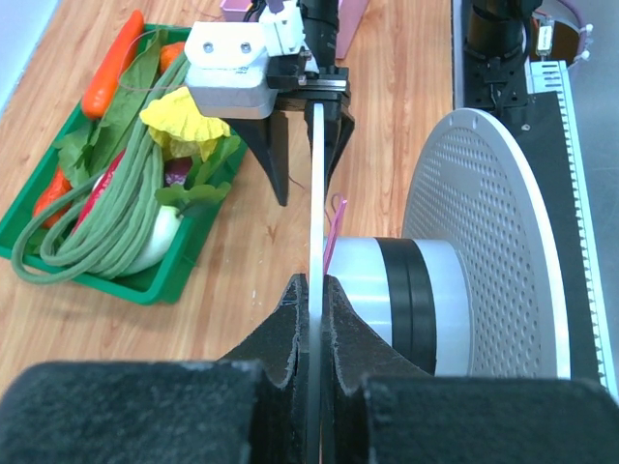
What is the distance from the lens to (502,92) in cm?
48.7

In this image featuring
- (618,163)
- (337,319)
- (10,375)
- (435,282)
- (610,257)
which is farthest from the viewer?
(10,375)

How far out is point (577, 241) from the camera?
1.322 feet

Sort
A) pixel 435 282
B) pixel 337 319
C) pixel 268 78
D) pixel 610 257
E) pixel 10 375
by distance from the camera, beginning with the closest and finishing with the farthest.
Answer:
pixel 337 319 < pixel 435 282 < pixel 268 78 < pixel 610 257 < pixel 10 375

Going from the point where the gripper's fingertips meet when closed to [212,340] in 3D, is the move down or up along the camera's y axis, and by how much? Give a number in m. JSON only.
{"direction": "down", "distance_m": 0.098}

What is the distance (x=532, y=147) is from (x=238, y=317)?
1.225 feet

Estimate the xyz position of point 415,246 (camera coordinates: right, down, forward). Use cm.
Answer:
(4.6, 0.7, 18.1)

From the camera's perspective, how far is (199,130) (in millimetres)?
444

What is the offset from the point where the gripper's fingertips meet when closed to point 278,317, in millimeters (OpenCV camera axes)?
(-10, 2, -46)

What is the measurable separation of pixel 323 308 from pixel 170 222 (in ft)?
1.197

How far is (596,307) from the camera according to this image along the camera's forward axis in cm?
37.5

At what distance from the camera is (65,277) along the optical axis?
0.426m

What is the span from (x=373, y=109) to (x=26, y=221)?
0.455 metres

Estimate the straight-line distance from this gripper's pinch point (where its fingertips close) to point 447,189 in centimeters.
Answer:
7.8

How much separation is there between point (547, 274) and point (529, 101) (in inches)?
17.69

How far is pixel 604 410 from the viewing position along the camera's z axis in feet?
0.102

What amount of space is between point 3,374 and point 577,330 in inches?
24.23

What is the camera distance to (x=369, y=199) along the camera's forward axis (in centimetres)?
47.9

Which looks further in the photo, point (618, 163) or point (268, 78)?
point (618, 163)

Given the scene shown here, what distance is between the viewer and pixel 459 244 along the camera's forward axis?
0.560 ft

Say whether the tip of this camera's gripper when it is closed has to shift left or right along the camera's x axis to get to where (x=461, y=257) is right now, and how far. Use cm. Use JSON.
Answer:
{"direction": "right", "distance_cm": 5.9}

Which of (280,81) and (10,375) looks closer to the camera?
(280,81)

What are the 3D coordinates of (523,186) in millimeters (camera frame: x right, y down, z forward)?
(64, -14, 123)

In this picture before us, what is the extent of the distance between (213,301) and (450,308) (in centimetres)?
35.1

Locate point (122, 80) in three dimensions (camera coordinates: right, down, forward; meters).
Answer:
(-0.236, -0.191, 0.532)

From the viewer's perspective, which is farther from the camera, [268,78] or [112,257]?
[112,257]

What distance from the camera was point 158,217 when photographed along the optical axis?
0.438 meters
